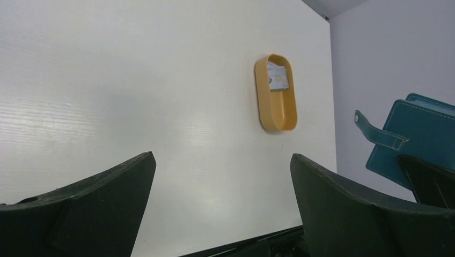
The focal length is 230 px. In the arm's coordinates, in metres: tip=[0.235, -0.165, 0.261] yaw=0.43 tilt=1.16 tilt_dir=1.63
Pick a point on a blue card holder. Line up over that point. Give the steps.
Blue card holder: pixel (416, 135)
Spot straight below the gripper: (117, 158)
Offset right in the picture ≈ 0.227 m
Offset up in the picture ≈ 0.027 m
Picture right, in the arm's axes = (cos(yaw), sin(yaw)) = (cos(0.43), sin(0.43)) = (0.909, 0.417)
Picture up, in the arm's axes = (-sin(yaw), cos(yaw)) = (-0.417, 0.909)
Move = offset right × picture right + offset up × picture up = 0.227 × (0.909, 0.417) + 0.027 × (-0.417, 0.909) = (0.195, 0.119) m
Goal = tip + move = (0.235, -0.165) + (0.195, 0.119) = (0.430, -0.046) m
Distance to move = √(0.195² + 0.119²) = 0.228 m
Already lined up (within 0.02 m)? 0.228 ≥ 0.02, so no
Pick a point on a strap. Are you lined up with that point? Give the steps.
Strap: pixel (381, 137)
Spot straight below the gripper: (117, 158)
Offset right in the picture ≈ 0.220 m
Offset up in the picture ≈ 0.026 m
Picture right, in the arm's axes = (cos(yaw), sin(yaw)) = (cos(0.43), sin(0.43)) = (0.909, 0.417)
Picture up, in the arm's axes = (-sin(yaw), cos(yaw)) = (-0.417, 0.909)
Move = offset right × picture right + offset up × picture up = 0.220 × (0.909, 0.417) + 0.026 × (-0.417, 0.909) = (0.189, 0.115) m
Goal = tip + move = (0.235, -0.165) + (0.189, 0.115) = (0.424, -0.050) m
Distance to move = √(0.189² + 0.115²) = 0.221 m
Lined up (within 0.02 m)? 0.221 ≥ 0.02, so no
